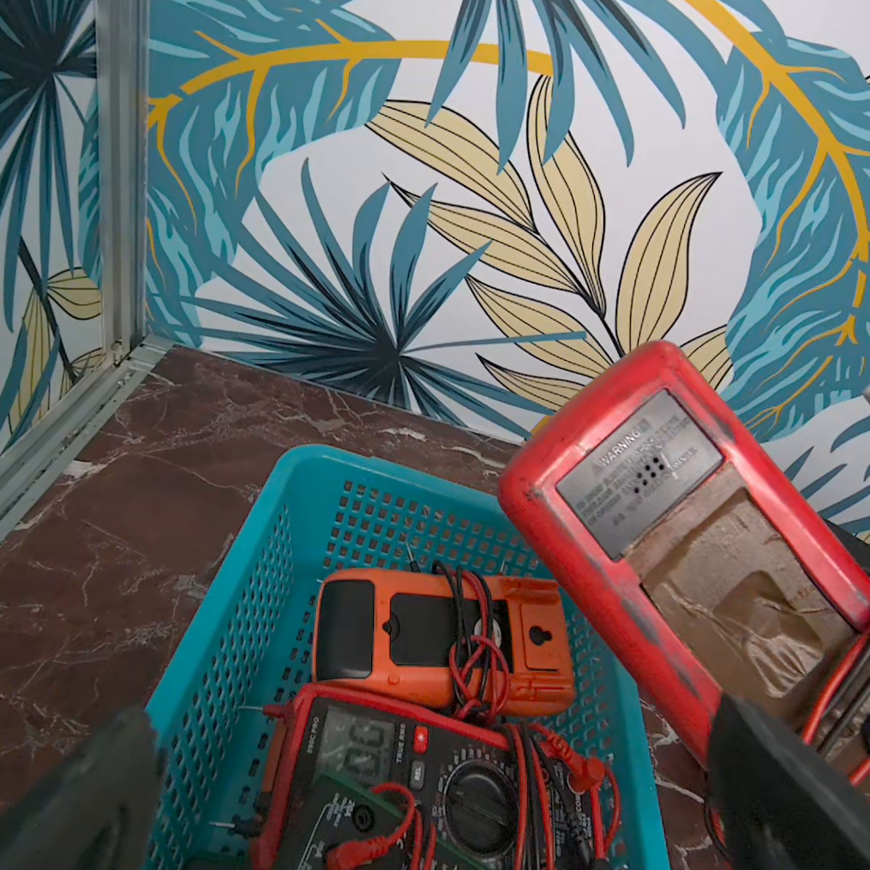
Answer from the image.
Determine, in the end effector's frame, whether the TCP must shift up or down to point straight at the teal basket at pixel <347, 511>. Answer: In the gripper's own frame, the vertical direction toward the teal basket at pixel <347, 511> is down.
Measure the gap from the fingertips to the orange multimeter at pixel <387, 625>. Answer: Around 11.1 inches to the orange multimeter at pixel <387, 625>.
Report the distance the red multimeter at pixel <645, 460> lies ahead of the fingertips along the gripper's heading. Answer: Close to 4.5 inches.
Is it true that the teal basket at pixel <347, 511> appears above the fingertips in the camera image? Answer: Yes.
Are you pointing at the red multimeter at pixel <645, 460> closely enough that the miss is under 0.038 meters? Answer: No
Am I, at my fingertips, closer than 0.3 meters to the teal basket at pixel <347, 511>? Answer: No
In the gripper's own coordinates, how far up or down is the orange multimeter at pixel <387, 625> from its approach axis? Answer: For the arm to point straight at the orange multimeter at pixel <387, 625>, its up/down shift in the gripper's frame is 7.7 inches down.
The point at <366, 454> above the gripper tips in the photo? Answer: Yes.
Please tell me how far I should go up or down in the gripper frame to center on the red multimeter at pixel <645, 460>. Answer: The TCP, moving up or down in the gripper frame to center on the red multimeter at pixel <645, 460>, needs to go 1.0 inches down.
